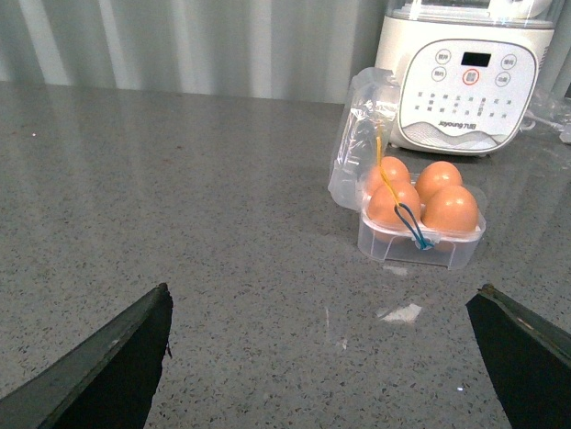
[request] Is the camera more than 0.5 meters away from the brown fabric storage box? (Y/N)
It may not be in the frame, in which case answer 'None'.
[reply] None
